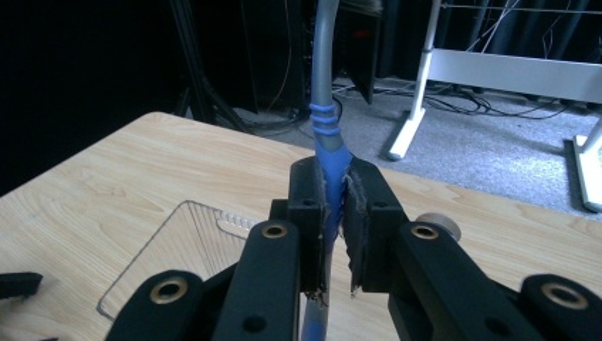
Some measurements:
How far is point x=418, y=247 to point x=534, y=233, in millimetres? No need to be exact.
361 mm.

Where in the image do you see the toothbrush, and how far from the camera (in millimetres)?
x=327, y=145, 96 mm

